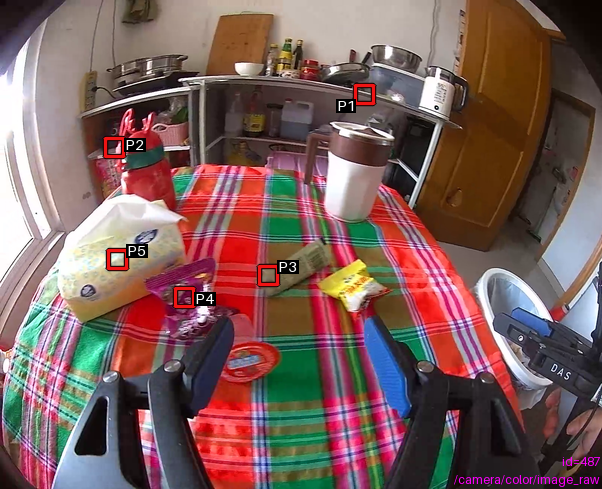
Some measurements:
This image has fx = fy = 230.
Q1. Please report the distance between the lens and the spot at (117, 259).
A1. Around 153 mm.

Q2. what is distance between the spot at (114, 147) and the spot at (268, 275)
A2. roughly 1256 mm

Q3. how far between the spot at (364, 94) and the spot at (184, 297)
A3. ~912 mm

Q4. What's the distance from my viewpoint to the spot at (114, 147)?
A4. 816 mm, roughly.

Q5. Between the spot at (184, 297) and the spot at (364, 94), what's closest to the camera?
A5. The closer one is the spot at (184, 297).

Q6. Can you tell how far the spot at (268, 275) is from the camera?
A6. Roughly 210 mm.

